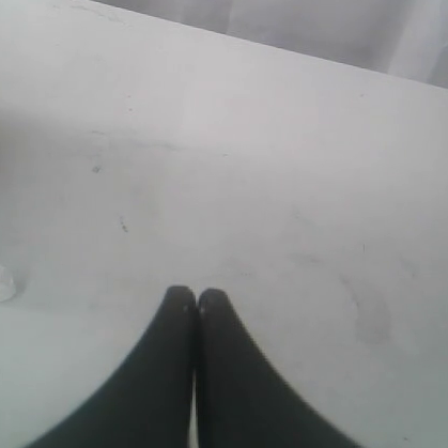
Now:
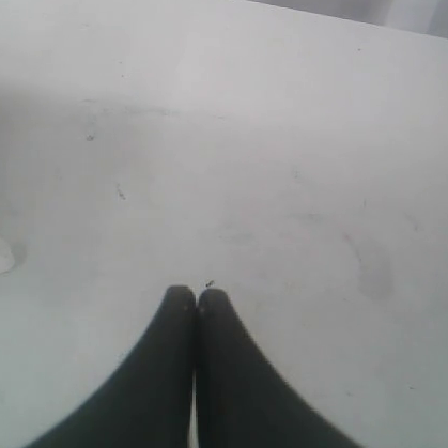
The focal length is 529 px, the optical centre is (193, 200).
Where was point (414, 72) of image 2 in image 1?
[415, 120]
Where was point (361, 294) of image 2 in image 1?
[358, 340]
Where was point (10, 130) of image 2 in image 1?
[17, 158]
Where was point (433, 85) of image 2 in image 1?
[433, 133]
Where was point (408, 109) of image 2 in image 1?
[409, 156]
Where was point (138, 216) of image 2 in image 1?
[139, 250]
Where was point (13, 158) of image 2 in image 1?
[19, 186]
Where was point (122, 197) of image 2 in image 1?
[124, 230]
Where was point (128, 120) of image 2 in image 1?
[134, 153]
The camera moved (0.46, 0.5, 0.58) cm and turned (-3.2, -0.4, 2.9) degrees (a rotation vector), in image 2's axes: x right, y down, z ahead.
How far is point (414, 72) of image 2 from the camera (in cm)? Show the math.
In image 1: (415, 120)
Lens distortion: small
With the camera's turn undone = (415, 120) rotated by (3.2, 0.4, -2.9) degrees = (417, 78)
Shift in y = 78 - 72 = 6 px, too small to triangulate
Estimated depth ≈ 59.5 cm
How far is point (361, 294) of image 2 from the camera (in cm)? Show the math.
In image 1: (358, 340)
Lens distortion: small
With the camera's turn undone = (358, 340) rotated by (3.2, 0.4, -2.9) degrees = (366, 301)
Shift in y = 301 - 294 = 7 px, too small to triangulate
Estimated depth ≈ 37.6 cm
